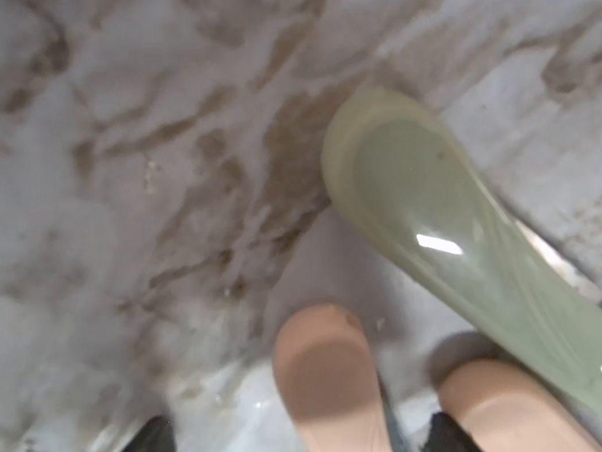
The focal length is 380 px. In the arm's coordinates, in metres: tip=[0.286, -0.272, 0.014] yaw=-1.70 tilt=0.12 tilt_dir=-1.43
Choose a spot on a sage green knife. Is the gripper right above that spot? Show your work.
Sage green knife: pixel (446, 238)
Where the gripper would land: (301, 433)
Error right in the image ≈ 0.026 m
Error up in the image ≈ 0.053 m
Image right, in the arm's axes = (cos(yaw), sin(yaw)) = (cos(-1.70), sin(-1.70)) = (-0.129, -0.992)
Image up, in the arm's axes = (-sin(yaw), cos(yaw)) = (0.992, -0.129)
Move = error right · image right + error up · image up = 0.026 · (-0.129, -0.992) + 0.053 · (0.992, -0.129) = (0.049, -0.033) m
Target = tip + move = (0.286, -0.272) + (0.049, -0.033) = (0.335, -0.305) m
Distance to move = √(0.049² + (-0.033)²) = 0.059 m
Lined up (within 0.02 m)? 0.059 ≥ 0.02, so no
